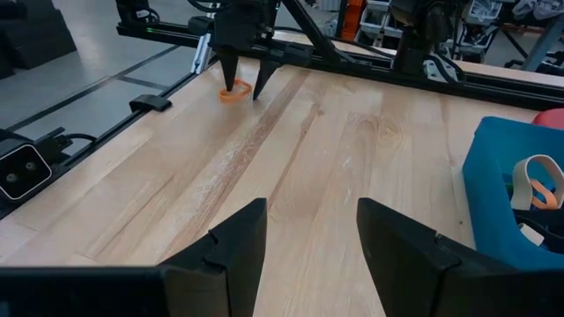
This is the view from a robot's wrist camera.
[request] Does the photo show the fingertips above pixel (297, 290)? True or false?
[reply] True
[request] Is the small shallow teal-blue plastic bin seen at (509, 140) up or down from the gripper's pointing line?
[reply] Down
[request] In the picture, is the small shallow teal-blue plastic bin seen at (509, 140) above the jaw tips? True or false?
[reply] True
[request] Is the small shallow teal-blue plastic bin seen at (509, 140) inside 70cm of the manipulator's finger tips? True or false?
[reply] True
